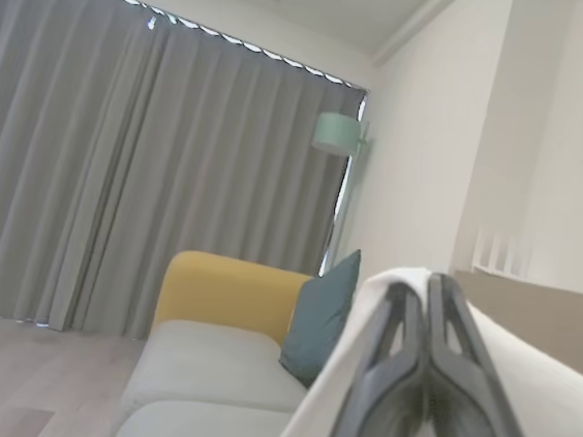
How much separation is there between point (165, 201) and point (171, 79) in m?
0.800

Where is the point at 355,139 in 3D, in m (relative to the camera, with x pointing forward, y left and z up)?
(3.198, -0.398, 0.492)

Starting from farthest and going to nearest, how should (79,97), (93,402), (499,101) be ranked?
(79,97)
(93,402)
(499,101)

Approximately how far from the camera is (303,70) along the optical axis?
3747 mm

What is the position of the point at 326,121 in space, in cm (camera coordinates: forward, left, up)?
(318.9, -21.9, 59.6)

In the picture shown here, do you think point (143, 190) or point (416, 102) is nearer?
point (416, 102)

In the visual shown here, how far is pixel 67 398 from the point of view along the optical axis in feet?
7.473

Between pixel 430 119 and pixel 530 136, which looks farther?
pixel 430 119

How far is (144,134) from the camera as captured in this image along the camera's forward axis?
11.678 feet

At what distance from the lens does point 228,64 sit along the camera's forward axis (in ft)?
12.036

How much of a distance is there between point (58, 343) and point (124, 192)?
98.4 cm

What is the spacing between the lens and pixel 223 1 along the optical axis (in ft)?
11.966

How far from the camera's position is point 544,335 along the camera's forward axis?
119.4 centimetres

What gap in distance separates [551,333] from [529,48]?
1219 millimetres

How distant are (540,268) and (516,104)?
651mm

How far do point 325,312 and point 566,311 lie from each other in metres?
0.873

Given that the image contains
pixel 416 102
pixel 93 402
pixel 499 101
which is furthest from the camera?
pixel 416 102

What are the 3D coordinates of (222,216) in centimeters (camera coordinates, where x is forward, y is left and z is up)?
(361.4, 43.8, 0.9)

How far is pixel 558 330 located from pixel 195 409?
94.5 cm

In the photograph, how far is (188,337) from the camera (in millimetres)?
2156

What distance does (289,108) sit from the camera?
146.56 inches

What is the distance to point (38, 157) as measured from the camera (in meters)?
3.446

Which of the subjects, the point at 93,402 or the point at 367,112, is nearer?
the point at 93,402
